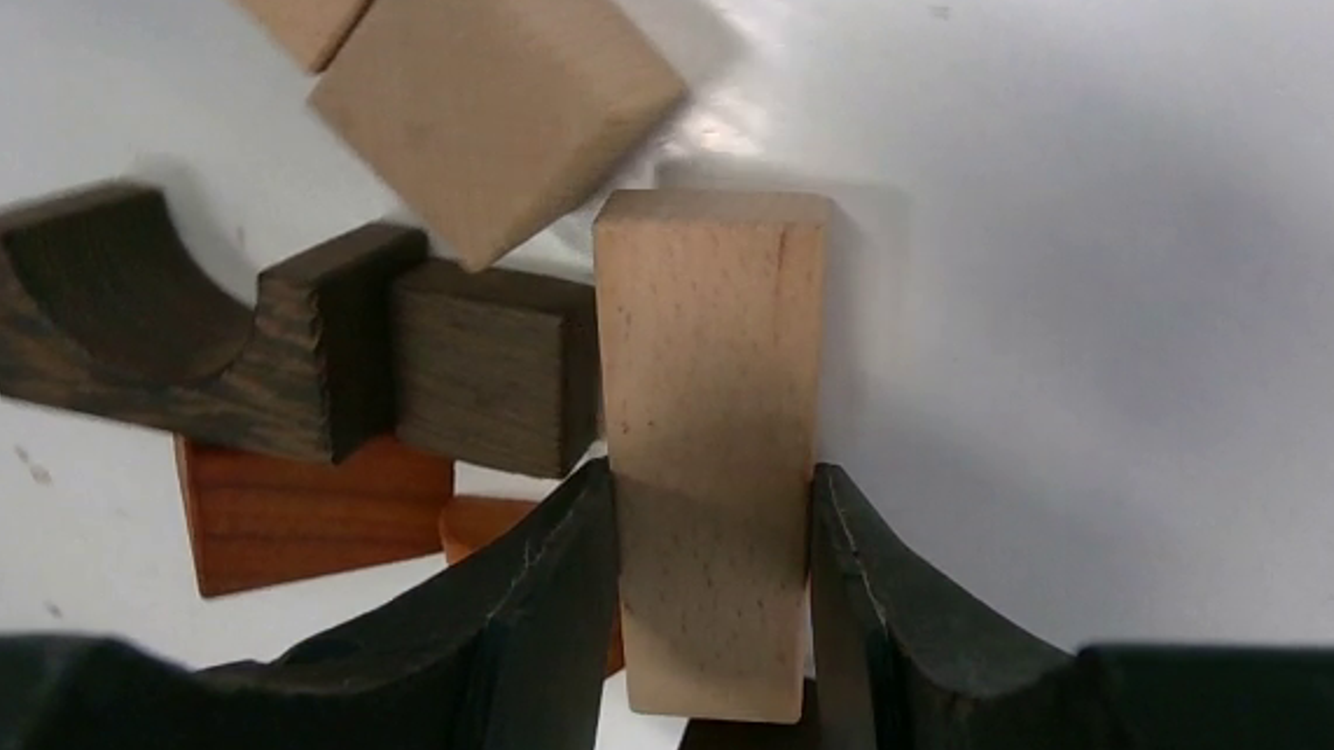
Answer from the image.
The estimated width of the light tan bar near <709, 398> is 0.030m.
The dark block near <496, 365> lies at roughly 0.140m from the camera.
